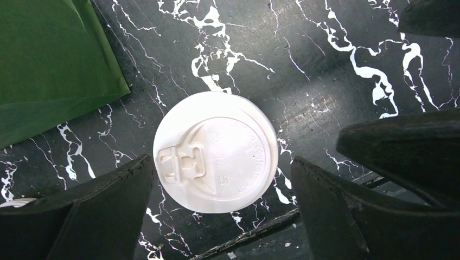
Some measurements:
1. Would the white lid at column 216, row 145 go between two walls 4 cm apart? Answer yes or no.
No
